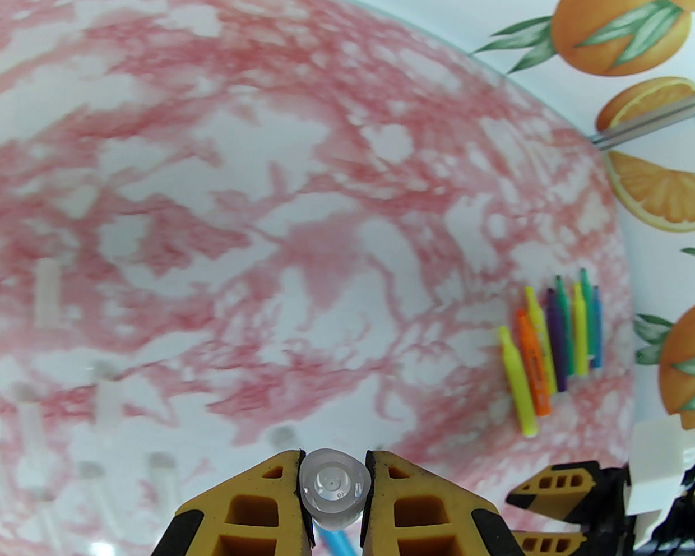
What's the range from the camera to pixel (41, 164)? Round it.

Roughly 6 inches

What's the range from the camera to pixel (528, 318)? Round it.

Roughly 14 inches

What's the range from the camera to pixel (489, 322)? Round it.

Roughly 12 inches

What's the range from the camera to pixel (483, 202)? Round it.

Roughly 13 inches

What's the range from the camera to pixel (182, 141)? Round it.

Roughly 8 inches

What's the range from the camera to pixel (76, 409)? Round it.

Roughly 6 inches

